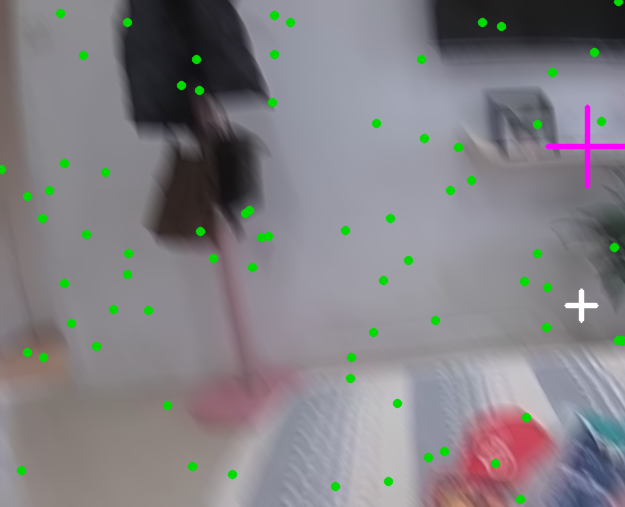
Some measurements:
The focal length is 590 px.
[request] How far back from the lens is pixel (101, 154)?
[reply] From the viewpoint of this photo, pixel (101, 154) is 1.78 metres away.
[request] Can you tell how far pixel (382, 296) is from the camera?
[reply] In this image, the depth of pixel (382, 296) is roughly 1.76 metres.
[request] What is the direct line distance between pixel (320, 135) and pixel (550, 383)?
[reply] distance from pixel (320, 135) to pixel (550, 383) is roughly 1.31 metres
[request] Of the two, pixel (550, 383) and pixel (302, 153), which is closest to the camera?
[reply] Of the two, pixel (550, 383) and pixel (302, 153), the one nearest the camera is pixel (550, 383).
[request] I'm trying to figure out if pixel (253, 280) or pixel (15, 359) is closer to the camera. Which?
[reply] Looking at pixel (253, 280) and pixel (15, 359), what sits nearer the lens is pixel (253, 280).
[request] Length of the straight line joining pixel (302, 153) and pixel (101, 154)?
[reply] The distance of pixel (302, 153) from pixel (101, 154) is about 0.64 metres.
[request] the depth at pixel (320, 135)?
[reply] The estimated depth of pixel (320, 135) from the camera is 1.71 metres.
